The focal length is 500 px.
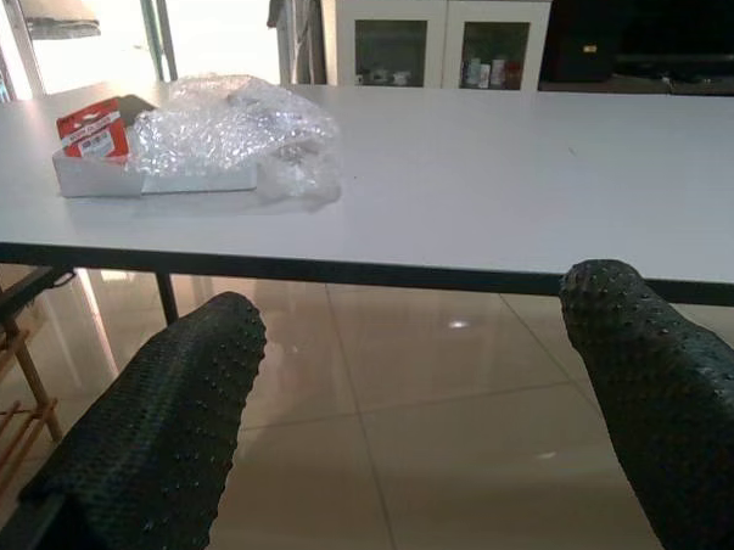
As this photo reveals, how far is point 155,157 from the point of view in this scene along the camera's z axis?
0.364 m

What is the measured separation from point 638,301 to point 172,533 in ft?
0.249

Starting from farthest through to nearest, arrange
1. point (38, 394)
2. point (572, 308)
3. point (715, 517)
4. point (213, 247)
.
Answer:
1. point (38, 394)
2. point (213, 247)
3. point (572, 308)
4. point (715, 517)

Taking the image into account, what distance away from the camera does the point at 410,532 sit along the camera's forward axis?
86.0cm

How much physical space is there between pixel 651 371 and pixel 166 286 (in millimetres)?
1103

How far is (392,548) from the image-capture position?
2.740ft

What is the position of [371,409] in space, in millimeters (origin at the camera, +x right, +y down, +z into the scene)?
(11, 307, 1125)

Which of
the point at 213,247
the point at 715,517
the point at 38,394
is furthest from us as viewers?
the point at 38,394

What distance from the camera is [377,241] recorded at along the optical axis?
0.311 metres

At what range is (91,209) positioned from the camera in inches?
13.77

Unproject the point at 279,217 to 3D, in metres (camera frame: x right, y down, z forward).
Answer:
(-0.060, -0.040, 0.341)

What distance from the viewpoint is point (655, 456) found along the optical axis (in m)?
0.070

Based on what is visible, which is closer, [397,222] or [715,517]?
[715,517]

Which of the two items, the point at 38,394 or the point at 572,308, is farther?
the point at 38,394

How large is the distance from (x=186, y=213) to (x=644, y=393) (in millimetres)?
325

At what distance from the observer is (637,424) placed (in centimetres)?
7.4

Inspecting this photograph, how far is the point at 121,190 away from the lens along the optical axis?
1.212 feet

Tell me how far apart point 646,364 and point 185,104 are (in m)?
0.415

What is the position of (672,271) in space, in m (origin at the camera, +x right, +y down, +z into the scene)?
(0.174, -0.002, 0.276)

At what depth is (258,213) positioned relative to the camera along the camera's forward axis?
344 millimetres

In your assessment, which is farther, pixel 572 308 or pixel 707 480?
pixel 572 308

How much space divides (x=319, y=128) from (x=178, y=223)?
0.154 m

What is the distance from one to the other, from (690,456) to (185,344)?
0.072 meters
